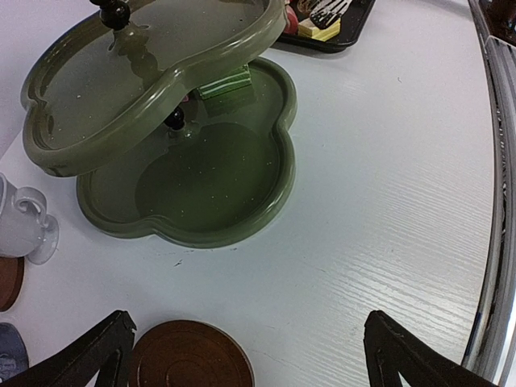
With respect to the white mug at 29,231, does a leftward slide of the gripper in the camera image move it away from it or toward it? Answer: Toward it.
Would the NumPy slice img[:, img.shape[1] // 2:] include the white mug at 29,231? Answer: No.
Would the brown coaster at 180,354 be cut away before the middle if you cropped the photo bit by bit from its left side? Answer: Yes.
